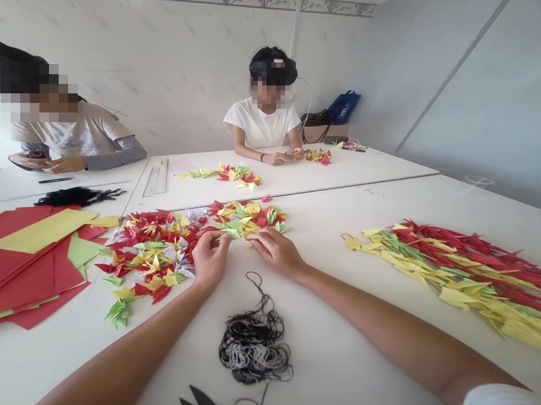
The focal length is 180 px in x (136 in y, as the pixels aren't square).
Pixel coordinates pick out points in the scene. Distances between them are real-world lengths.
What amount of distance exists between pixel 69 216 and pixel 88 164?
420 millimetres

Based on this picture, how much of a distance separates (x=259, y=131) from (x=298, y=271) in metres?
0.97

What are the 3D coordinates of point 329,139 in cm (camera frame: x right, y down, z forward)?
(36.7, -53.2, 117.5)

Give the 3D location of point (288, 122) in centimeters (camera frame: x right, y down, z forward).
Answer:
(10.0, -60.6, 103.7)

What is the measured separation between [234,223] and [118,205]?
0.40 metres

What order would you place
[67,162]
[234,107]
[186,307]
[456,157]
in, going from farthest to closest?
[456,157], [234,107], [67,162], [186,307]

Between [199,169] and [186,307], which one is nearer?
[186,307]

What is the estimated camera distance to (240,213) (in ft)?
1.66

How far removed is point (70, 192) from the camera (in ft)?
1.73

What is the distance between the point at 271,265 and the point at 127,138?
995 millimetres

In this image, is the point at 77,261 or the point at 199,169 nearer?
the point at 77,261

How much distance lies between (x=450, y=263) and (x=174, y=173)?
90.2 cm

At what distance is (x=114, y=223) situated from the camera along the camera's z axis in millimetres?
453

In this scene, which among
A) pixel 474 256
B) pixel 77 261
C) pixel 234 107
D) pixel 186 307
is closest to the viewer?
pixel 186 307

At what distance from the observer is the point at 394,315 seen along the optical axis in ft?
0.92

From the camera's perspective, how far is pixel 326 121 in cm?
194.6

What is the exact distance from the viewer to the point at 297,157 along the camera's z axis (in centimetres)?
84.7

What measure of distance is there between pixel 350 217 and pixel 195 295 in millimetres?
482

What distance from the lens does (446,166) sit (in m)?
1.16

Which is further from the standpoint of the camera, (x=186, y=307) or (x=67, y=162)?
(x=67, y=162)

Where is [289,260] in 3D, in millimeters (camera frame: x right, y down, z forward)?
(32, 139, 327)

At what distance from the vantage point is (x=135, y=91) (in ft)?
4.61

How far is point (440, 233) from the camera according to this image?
19.38 inches
